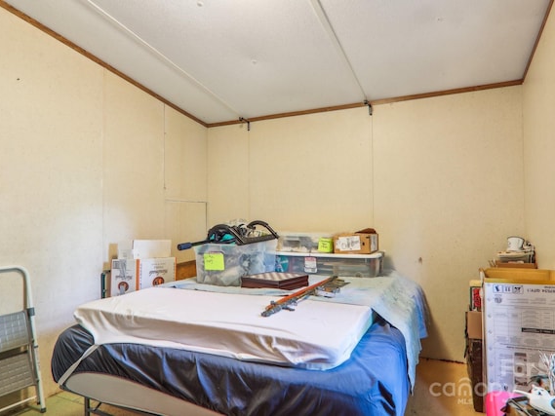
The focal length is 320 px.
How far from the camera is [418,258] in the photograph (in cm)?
305

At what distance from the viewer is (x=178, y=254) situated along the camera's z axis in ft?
11.6

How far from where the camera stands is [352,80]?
2862 millimetres

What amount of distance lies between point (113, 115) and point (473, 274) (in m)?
3.55

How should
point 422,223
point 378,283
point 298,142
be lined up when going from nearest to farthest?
point 378,283 → point 422,223 → point 298,142

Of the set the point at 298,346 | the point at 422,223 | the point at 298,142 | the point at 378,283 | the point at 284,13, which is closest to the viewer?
the point at 298,346

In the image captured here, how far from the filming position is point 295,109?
3.59 m

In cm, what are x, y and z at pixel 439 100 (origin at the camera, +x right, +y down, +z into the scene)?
(159, -105, 304)

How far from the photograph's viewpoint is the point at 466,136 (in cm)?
292

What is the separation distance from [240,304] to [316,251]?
51.5 inches

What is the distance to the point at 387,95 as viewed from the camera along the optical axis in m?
3.16

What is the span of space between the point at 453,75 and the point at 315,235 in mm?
1882

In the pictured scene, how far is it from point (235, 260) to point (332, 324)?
46.2 inches

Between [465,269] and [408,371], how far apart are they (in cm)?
174

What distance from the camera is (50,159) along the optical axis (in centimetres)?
234

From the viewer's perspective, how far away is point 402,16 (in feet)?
6.53

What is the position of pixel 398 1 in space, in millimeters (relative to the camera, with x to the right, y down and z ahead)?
(728, -1241, 1864)

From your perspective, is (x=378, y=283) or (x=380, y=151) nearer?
(x=378, y=283)

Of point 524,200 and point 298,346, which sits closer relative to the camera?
point 298,346

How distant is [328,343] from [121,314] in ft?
3.65

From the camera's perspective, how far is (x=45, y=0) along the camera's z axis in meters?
1.99

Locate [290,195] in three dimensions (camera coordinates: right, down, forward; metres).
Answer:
(0.15, -0.15, 3.66)

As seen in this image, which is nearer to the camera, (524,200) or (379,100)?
(524,200)
